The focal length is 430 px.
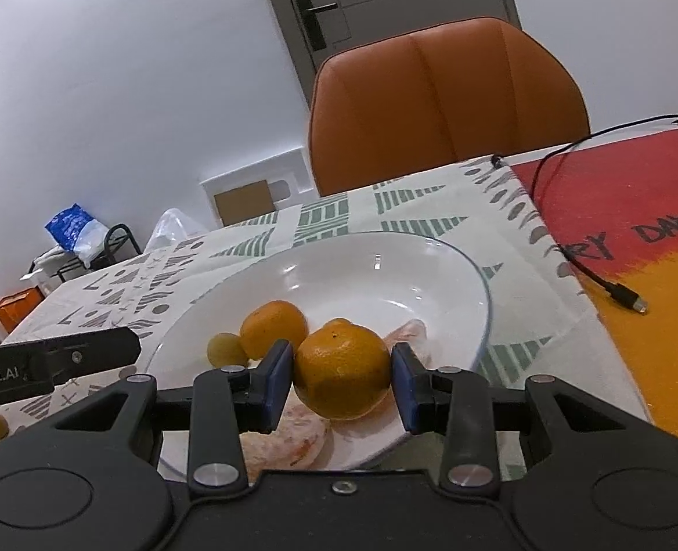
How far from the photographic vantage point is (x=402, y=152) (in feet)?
2.27

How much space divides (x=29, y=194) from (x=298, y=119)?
4.880 feet

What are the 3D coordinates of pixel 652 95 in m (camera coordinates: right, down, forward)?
(0.730, -0.405, 0.747)

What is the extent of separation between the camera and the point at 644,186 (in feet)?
1.02

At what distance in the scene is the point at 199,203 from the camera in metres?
1.81

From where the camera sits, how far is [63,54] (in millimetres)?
1451

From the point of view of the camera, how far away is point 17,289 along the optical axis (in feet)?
6.95

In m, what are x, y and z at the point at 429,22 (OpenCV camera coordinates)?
(0.337, -0.932, 1.383)

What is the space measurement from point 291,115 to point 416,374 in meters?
1.65

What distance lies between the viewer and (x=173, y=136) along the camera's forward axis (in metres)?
1.66

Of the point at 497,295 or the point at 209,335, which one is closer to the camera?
the point at 497,295

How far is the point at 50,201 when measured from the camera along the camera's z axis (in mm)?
1830

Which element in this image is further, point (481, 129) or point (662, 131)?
point (481, 129)

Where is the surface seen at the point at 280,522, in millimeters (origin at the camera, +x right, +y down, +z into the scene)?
(-8, 33, 50)

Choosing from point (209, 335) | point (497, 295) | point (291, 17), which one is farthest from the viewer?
point (291, 17)

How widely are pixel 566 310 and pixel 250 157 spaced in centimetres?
164.1

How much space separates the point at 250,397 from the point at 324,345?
3.8 centimetres

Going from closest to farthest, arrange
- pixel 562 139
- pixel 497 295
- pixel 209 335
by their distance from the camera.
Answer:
pixel 497 295 < pixel 209 335 < pixel 562 139

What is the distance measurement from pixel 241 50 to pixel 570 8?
1181 millimetres

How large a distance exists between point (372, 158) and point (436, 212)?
0.32m

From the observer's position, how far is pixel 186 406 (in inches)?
3.46

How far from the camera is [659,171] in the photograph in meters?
0.32

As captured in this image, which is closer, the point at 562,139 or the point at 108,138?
the point at 562,139
